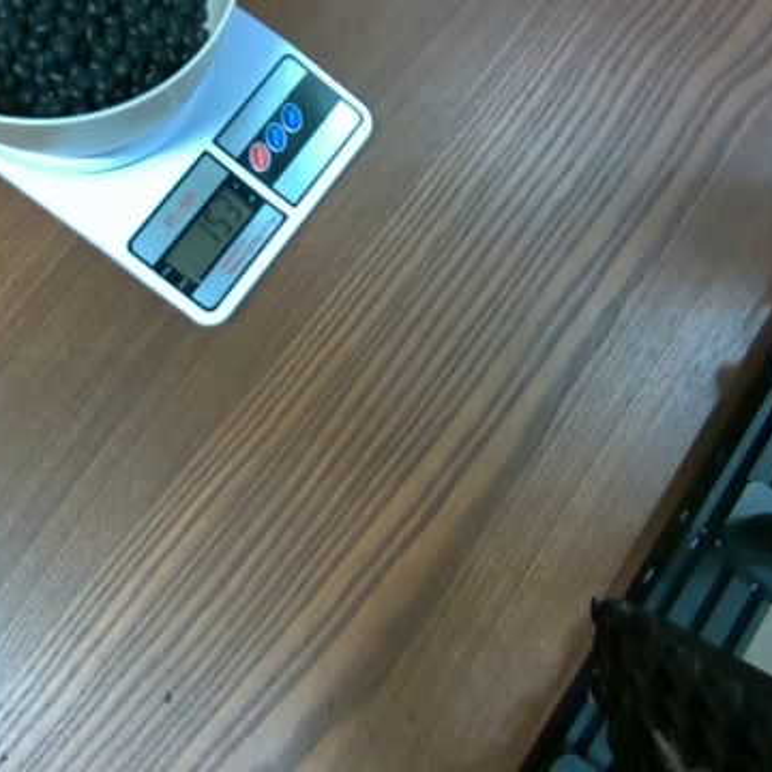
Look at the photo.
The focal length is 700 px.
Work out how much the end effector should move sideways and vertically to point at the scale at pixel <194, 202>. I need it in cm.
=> left 5 cm / up 0 cm
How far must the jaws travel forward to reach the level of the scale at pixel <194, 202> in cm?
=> 29 cm
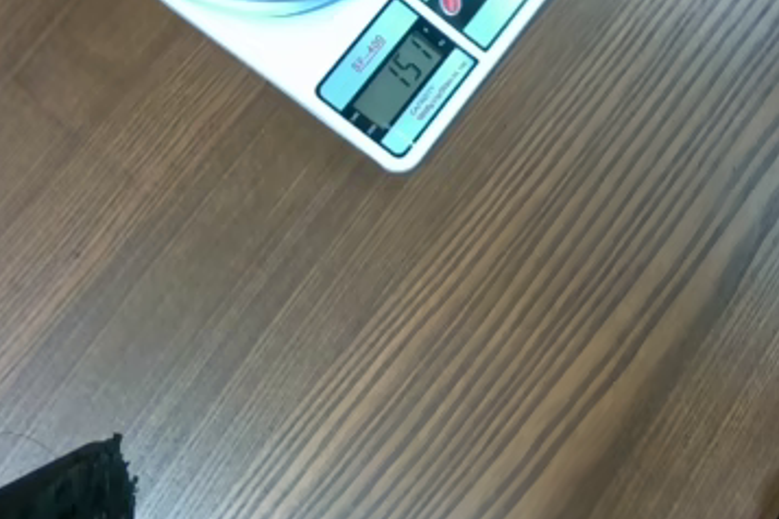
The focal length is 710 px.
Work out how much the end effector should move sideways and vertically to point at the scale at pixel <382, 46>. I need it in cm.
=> left 5 cm / up 0 cm
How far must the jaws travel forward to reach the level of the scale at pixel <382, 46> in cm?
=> 29 cm
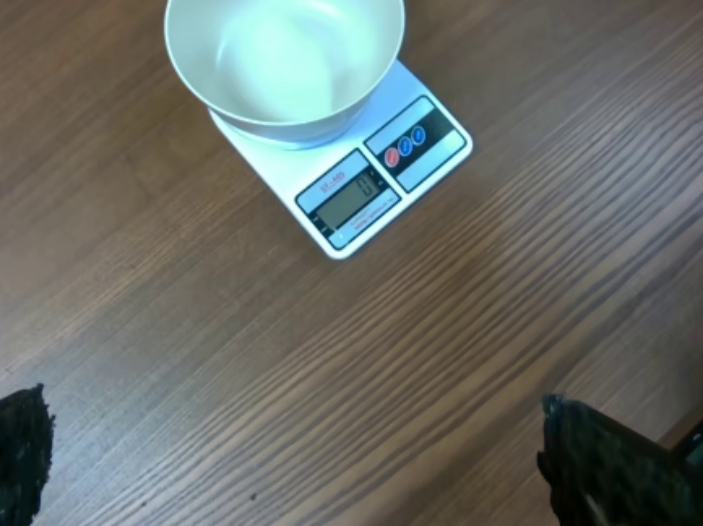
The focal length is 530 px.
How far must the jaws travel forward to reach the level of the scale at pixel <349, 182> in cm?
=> 32 cm
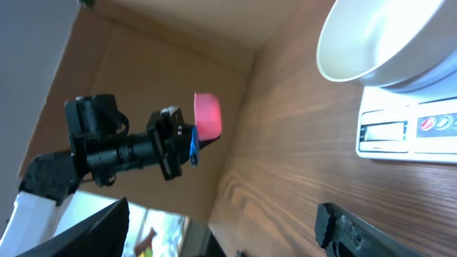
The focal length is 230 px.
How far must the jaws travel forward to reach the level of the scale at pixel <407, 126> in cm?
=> 17 cm
